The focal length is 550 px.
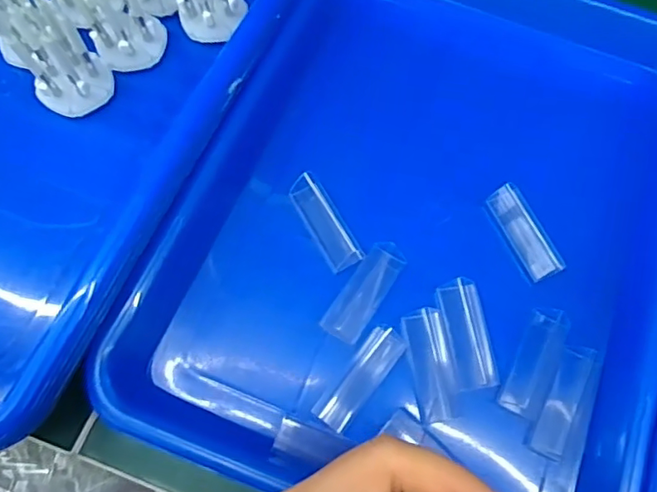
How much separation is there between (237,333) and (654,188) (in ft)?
0.782

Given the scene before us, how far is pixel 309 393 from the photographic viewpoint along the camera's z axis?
0.269m

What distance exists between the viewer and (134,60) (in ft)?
1.046

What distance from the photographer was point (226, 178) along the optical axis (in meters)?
0.302

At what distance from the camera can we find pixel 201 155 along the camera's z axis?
0.291 meters

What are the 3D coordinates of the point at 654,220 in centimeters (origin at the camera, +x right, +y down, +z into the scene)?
(17.4, -1.4, 28.1)

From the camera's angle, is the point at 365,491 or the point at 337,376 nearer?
the point at 365,491

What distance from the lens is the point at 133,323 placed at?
26.8cm

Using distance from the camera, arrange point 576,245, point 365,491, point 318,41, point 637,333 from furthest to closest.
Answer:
point 318,41
point 576,245
point 637,333
point 365,491

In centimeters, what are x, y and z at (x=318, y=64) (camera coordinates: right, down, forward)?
(-0.6, -11.2, 33.8)

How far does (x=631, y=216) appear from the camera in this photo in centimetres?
28.9

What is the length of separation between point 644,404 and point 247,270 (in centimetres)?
20.5

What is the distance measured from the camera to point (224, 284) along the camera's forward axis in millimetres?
295

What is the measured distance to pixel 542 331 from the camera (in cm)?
27.5

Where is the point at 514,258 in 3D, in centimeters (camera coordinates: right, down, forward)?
(10.2, 0.7, 29.5)

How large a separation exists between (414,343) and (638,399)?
0.106 meters

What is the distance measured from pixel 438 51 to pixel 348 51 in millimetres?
60

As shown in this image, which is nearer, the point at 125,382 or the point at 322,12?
the point at 125,382

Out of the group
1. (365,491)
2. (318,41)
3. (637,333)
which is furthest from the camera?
(318,41)

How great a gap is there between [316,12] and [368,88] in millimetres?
56

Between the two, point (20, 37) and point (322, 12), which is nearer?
point (20, 37)

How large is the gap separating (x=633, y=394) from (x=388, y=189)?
0.552 ft

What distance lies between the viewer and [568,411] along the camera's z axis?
25.8cm
